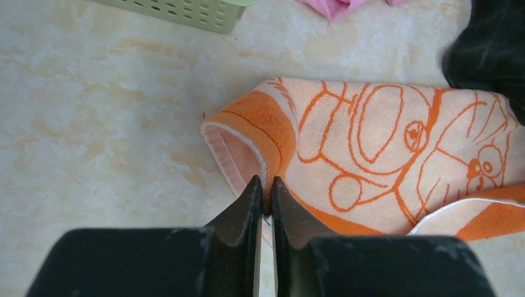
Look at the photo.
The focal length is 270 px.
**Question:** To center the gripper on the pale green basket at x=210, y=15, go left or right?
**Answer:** left

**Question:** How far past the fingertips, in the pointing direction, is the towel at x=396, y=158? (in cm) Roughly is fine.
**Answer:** 13

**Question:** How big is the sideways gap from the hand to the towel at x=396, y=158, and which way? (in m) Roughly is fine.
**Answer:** 0.16 right

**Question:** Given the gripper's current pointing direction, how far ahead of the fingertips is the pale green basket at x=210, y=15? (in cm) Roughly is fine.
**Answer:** 17

